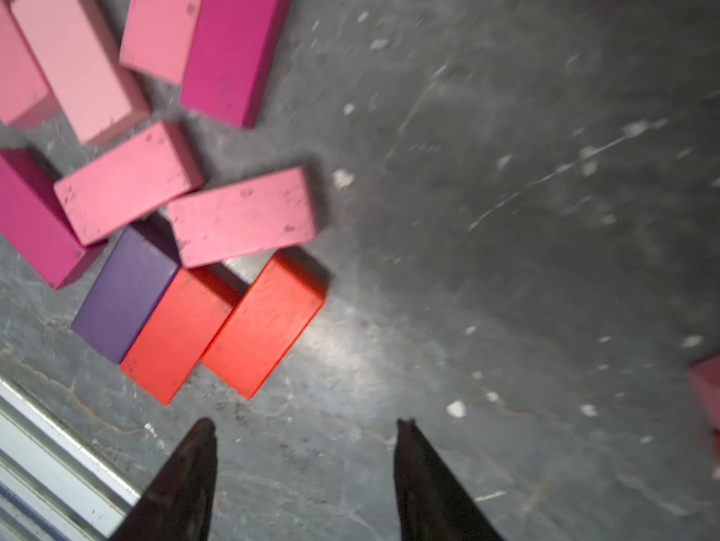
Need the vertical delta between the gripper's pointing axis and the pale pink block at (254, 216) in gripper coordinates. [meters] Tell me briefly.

0.024 meters up in the wrist view.

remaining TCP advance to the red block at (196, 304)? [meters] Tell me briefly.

I'd say 0.069 meters.

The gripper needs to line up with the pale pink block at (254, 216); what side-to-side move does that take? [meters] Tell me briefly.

Maybe 0.024 meters to the left.

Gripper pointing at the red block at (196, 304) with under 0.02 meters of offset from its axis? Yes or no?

no

